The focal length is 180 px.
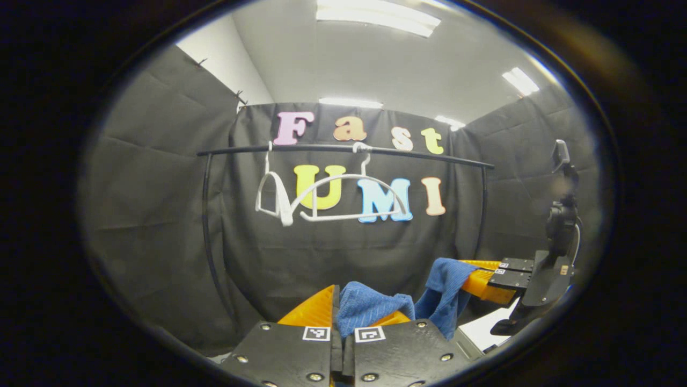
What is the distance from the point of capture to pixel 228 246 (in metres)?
0.90

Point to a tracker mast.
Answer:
[561,215]

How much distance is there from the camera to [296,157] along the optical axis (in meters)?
1.11

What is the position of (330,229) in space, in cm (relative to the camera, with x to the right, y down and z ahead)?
(-6.8, 21.6, 96.0)

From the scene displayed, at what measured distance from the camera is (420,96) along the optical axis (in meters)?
2.08

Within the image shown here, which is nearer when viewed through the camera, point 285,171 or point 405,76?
point 285,171

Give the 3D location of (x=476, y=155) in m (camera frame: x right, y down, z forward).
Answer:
(1.050, -0.362, 1.003)

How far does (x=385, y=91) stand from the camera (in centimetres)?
216.7

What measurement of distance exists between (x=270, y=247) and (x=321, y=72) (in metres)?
2.53

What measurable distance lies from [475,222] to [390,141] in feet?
2.88

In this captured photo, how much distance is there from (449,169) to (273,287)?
145.1cm

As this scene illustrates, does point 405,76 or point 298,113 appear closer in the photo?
point 298,113

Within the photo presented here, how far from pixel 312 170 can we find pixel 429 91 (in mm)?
2371

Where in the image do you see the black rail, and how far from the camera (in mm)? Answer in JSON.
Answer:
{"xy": [343, 149], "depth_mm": 422}

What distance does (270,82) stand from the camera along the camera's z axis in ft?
6.47

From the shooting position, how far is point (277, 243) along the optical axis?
928 mm

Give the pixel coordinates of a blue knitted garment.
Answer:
(370, 306)

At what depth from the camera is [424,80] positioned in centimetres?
171.5

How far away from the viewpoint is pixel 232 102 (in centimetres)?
98.3

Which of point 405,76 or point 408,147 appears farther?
point 405,76
